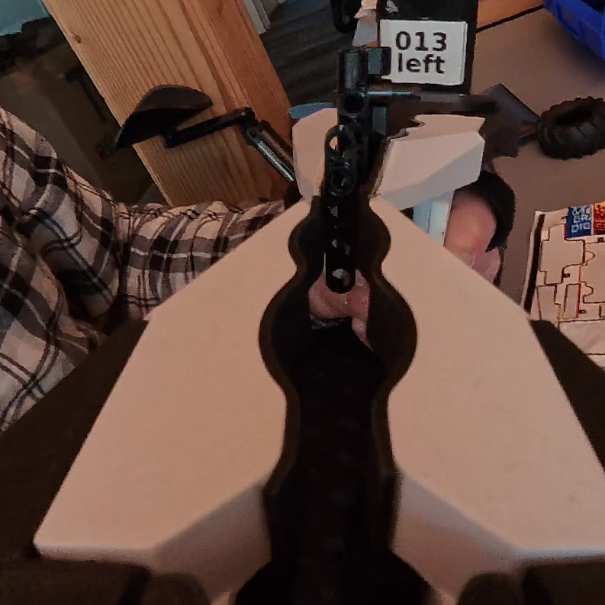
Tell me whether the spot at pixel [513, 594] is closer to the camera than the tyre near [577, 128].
Yep.
